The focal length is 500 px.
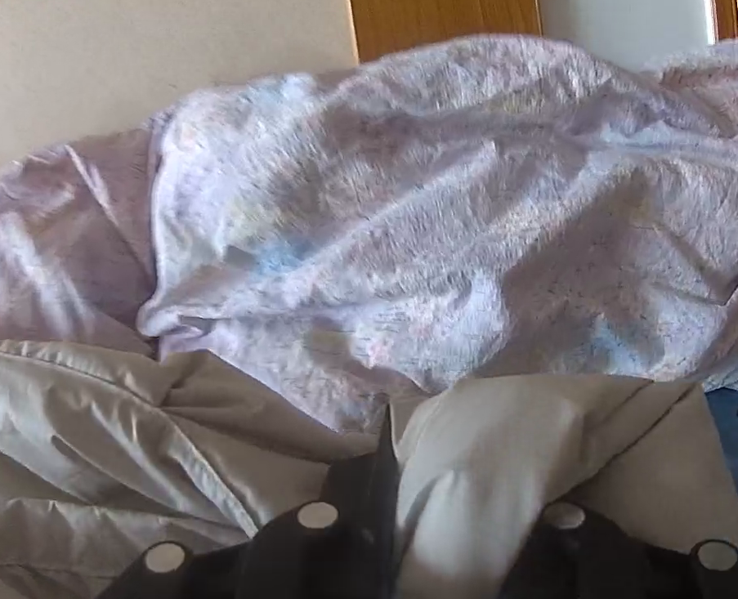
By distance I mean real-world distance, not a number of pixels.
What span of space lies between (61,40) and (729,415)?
0.699 m

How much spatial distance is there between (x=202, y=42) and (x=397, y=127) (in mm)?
223

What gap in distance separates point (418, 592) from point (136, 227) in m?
0.380

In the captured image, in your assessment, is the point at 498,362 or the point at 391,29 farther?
the point at 391,29

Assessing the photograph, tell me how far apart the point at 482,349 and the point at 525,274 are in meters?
0.052

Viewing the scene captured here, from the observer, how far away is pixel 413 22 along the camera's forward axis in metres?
0.368

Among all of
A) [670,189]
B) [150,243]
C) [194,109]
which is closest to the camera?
[670,189]

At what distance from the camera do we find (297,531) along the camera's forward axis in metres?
0.074

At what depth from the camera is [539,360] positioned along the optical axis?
323 millimetres

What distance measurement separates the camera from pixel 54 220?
35.7 centimetres

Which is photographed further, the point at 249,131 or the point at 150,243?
the point at 150,243

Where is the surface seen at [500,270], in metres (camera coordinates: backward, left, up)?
(-0.284, -0.076, 0.017)

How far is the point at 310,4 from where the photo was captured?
1.231ft

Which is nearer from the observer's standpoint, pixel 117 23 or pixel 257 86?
pixel 257 86

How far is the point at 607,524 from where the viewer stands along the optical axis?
7.0 centimetres

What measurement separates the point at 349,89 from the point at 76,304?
26.6cm

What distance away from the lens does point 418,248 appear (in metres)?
0.309

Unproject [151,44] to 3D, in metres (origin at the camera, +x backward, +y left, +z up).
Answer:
(-0.385, 0.206, 0.228)

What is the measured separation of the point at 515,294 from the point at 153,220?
26.8cm

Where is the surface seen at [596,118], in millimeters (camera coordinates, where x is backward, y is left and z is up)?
(-313, -157, 129)

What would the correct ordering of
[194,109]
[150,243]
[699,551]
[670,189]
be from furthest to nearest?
[150,243] > [194,109] > [670,189] > [699,551]

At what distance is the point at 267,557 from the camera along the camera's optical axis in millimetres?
67

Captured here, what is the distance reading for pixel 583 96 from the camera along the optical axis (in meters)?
0.295
